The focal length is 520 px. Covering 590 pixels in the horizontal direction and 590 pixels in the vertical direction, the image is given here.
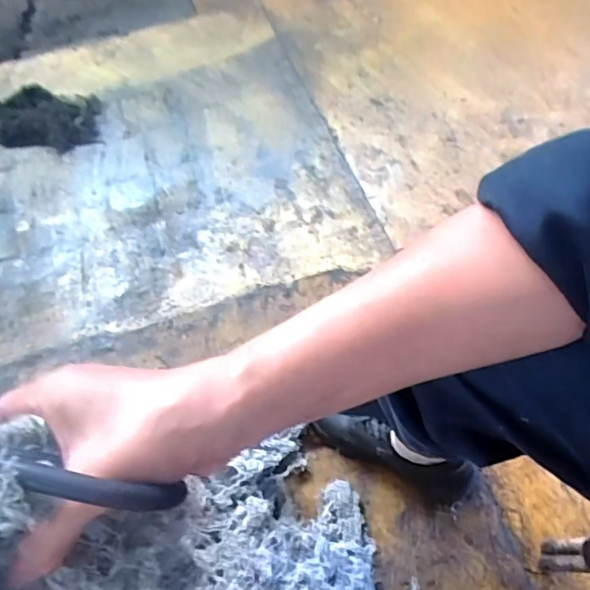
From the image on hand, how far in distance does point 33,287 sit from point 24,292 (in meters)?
0.017

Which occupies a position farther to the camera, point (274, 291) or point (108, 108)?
point (108, 108)

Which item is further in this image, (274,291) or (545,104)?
(545,104)

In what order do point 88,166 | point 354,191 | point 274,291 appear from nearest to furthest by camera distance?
point 274,291
point 354,191
point 88,166

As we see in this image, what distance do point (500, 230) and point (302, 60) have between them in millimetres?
1232

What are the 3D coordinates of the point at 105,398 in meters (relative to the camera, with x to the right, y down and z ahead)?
(-0.086, 0.047, 0.243)

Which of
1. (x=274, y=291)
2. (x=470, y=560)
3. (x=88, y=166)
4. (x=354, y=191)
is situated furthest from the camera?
(x=88, y=166)

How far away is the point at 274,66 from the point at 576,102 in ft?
2.441

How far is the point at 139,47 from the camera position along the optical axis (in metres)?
1.504

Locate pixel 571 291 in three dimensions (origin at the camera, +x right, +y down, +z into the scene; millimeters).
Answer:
(141, -2, 259)

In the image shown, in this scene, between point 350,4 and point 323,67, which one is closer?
point 323,67

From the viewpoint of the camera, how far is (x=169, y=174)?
1165mm

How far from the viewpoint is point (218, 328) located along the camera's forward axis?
35.61 inches

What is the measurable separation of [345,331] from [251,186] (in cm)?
89.3

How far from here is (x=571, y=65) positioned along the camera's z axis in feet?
3.641

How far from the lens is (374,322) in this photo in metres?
0.258

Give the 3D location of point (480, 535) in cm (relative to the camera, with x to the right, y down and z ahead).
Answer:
(24.4, 31.5, 68.5)

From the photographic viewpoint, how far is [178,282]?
0.975 meters

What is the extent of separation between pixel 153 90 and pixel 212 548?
1149mm

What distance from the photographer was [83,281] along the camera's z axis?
3.301 feet

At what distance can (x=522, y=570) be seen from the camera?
0.663 metres

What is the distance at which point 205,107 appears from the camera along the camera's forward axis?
4.153 ft

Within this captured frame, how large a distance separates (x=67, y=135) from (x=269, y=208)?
576mm
